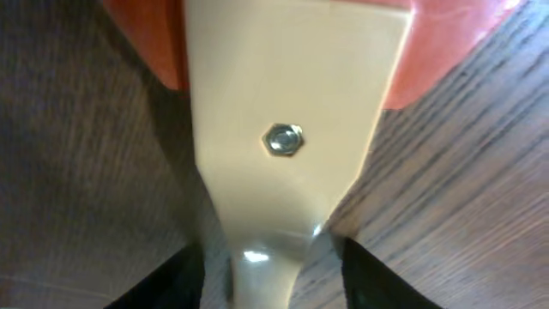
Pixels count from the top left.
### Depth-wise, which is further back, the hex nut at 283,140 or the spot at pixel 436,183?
The spot at pixel 436,183

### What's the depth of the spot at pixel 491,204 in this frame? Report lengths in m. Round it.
Roughly 0.08 metres

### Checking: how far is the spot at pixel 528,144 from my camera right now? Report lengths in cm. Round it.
Roughly 7 centimetres

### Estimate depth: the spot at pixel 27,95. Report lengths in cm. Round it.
Roughly 7 centimetres

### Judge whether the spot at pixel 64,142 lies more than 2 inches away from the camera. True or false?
True

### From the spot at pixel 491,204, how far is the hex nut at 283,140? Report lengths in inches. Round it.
Roughly 3 inches

